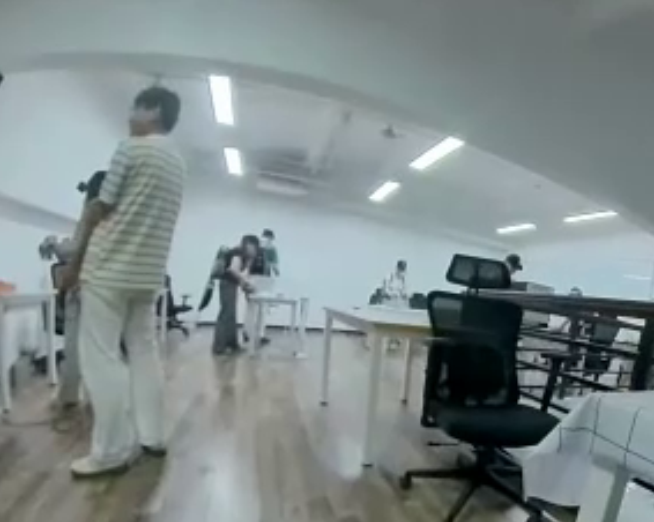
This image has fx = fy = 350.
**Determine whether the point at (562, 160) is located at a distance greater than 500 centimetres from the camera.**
No.

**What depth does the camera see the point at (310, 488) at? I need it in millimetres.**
1396

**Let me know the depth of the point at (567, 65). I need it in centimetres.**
254.8

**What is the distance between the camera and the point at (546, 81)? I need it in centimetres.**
256.4

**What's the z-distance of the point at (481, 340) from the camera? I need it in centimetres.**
158.0

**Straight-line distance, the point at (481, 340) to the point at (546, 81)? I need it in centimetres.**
239.2

